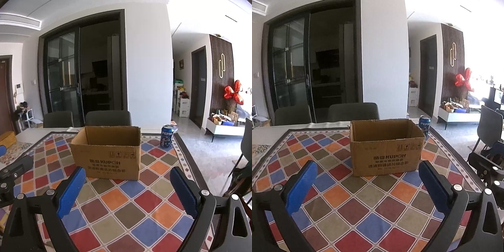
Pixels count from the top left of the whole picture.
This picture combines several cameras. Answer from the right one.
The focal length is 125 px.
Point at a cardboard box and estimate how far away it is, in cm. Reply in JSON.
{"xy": [386, 148], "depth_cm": 36.0}
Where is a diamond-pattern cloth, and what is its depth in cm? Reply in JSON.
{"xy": [369, 211], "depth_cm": 28.8}
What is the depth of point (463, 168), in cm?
38.6
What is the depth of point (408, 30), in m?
2.67
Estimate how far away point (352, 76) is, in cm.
159.6
